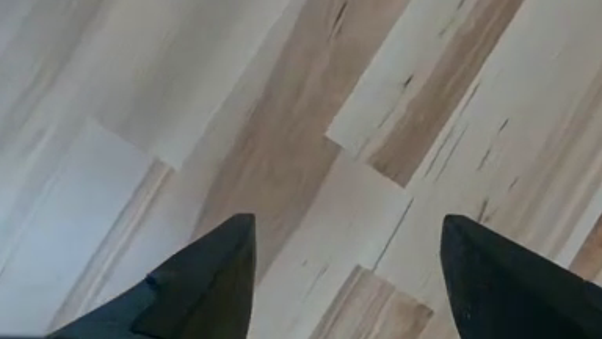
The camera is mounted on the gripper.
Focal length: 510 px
estimated depth of pixel (177, 209): 21.9 centimetres.
direct distance pixel (177, 209)–pixel (601, 8): 21.1 centimetres.
pixel (353, 251) distance from lens: 22.7 centimetres.
point-to-point distance pixel (593, 36)–pixel (146, 65): 20.0 centimetres.
lens-to-pixel (593, 36) distance: 22.7 centimetres.
pixel (601, 8) distance from viewpoint: 22.6 centimetres.
distance camera to pixel (558, 82): 22.7 centimetres.
pixel (146, 65) camera depth: 21.4 centimetres.
